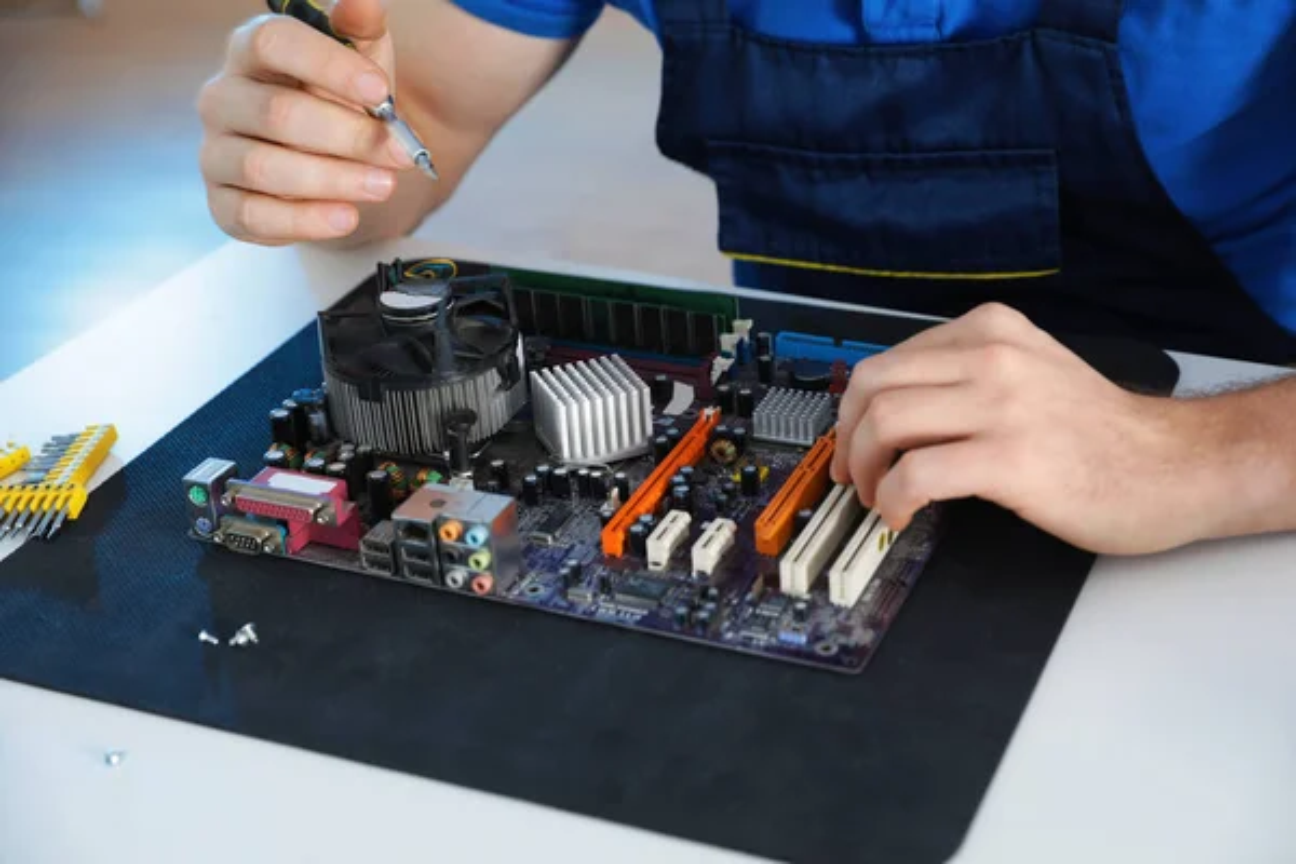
For point <1050, 307> versus the cpu cooler fan, closer to the camera is the cpu cooler fan.
distance from the cpu cooler fan at <422, 357> to the orange expansion slot at <659, 482> is roughly 12.9 centimeters
The scene depth at the motherboard is 111.8 centimeters.
Weighing the orange expansion slot at <659, 482> against point <724, 147> for camera distance, the nearer is the orange expansion slot at <659, 482>.
The image puts point <297, 452> at a depth of 114.5 centimeters.
The motherboard at <573, 461> lies at a distance from point <724, 147> of about 26.0 centimeters.
Going straight from point <1050, 307> to point <1016, 605> covers 33.8 centimeters.
The range from the camera to point <1016, 605> is 102.7 centimeters.
